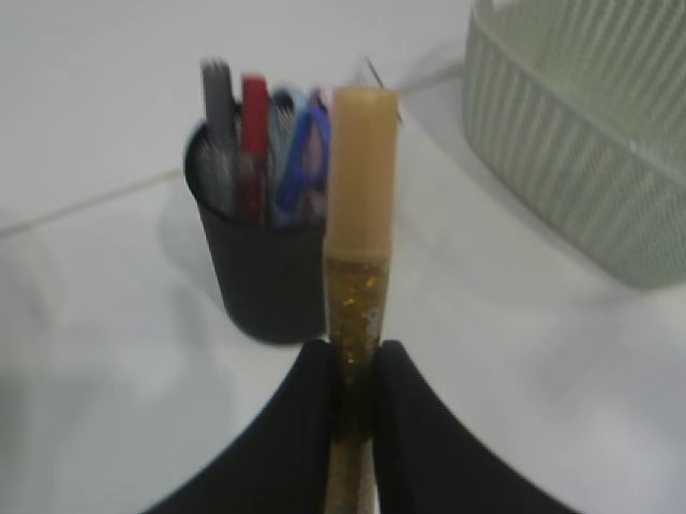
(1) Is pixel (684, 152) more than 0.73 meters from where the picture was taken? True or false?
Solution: false
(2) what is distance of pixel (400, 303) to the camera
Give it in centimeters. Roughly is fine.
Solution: 31 centimeters
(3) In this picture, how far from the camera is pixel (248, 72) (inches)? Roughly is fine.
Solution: 17 inches
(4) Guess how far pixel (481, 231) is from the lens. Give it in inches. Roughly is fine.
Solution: 14 inches
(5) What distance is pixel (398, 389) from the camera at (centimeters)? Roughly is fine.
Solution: 9 centimeters
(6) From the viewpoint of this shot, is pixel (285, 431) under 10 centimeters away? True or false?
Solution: true
